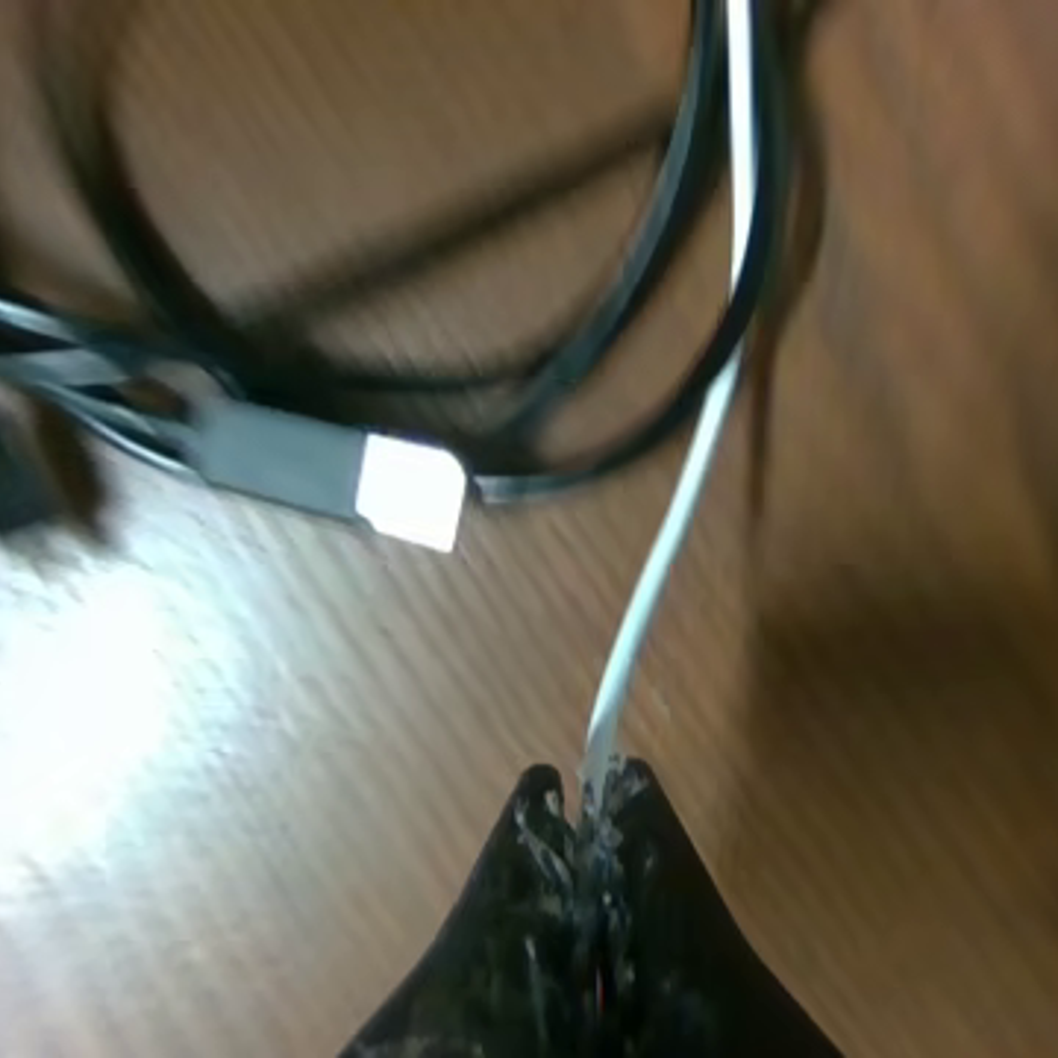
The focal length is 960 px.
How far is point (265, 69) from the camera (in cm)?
14.5
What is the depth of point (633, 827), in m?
0.081
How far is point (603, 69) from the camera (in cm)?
14.4
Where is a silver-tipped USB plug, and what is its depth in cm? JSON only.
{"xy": [418, 492], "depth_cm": 13.8}
